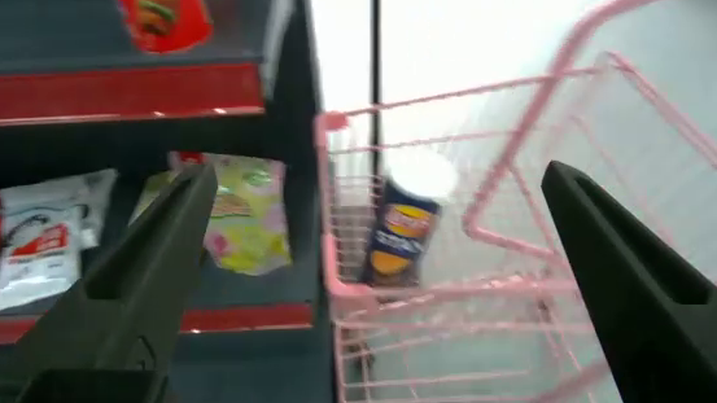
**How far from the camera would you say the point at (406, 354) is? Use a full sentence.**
The depth of the point at (406, 354) is 1097 mm.

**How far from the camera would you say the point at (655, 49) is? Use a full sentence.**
The depth of the point at (655, 49) is 2233 mm.

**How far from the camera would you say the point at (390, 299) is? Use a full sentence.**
The depth of the point at (390, 299) is 518 mm.

